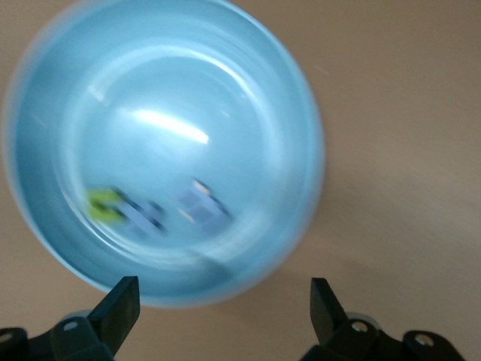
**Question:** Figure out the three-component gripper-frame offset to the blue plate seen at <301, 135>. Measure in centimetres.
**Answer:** 4.7 centimeters to the right, 9.0 centimeters up and 2.8 centimeters forward, relative to the hand.

